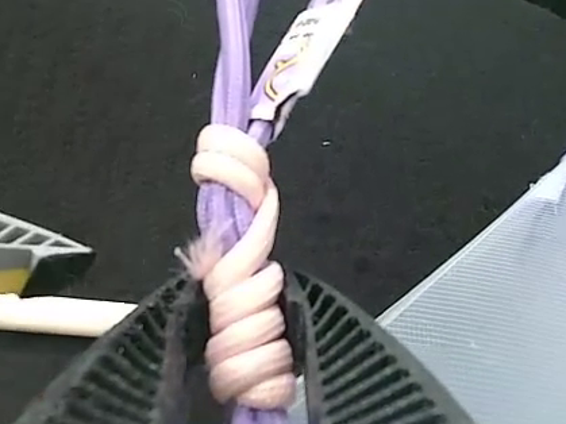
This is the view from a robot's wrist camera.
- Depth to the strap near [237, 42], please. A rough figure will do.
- about 13 cm
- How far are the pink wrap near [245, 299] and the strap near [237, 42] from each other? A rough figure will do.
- about 5 cm
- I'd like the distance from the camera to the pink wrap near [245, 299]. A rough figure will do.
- about 12 cm
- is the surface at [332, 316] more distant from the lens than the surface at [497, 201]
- no
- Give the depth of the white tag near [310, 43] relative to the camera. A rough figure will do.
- about 13 cm
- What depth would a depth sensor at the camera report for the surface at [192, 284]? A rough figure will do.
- about 12 cm
